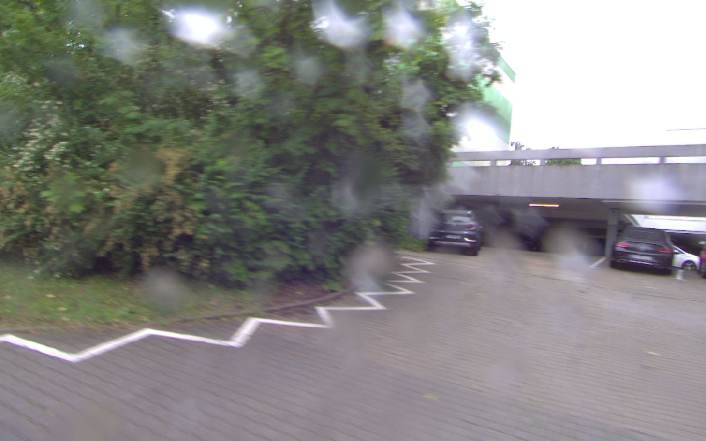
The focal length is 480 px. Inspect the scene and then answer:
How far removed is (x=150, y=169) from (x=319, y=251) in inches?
135

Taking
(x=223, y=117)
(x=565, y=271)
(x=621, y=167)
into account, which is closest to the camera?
(x=223, y=117)

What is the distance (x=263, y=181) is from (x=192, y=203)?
0.97m

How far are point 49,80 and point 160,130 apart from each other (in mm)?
2066

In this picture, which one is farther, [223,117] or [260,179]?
[223,117]

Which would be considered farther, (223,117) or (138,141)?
(223,117)

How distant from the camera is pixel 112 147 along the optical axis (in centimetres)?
700

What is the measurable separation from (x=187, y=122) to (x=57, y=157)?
1852 millimetres

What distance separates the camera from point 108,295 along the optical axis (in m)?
6.08

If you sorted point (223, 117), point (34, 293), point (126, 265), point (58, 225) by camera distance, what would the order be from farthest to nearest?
point (223, 117) → point (126, 265) → point (58, 225) → point (34, 293)

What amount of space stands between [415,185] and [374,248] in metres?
2.29

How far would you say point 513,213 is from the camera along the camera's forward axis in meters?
30.7

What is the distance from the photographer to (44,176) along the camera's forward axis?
263 inches

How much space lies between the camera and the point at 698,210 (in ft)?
62.7

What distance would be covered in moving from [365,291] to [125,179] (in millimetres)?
4356

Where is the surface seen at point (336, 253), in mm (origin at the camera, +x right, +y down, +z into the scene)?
(-289, 559, 8286)

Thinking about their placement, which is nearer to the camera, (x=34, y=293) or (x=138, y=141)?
(x=34, y=293)

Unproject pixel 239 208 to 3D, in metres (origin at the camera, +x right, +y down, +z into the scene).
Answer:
(-1.56, -0.16, 6.46)

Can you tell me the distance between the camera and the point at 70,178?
6.24 m

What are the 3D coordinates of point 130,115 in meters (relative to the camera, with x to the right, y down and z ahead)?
(-3.15, -1.43, 6.63)

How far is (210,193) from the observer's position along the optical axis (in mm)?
6294

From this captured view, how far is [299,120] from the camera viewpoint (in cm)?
787

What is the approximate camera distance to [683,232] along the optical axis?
99.5 feet
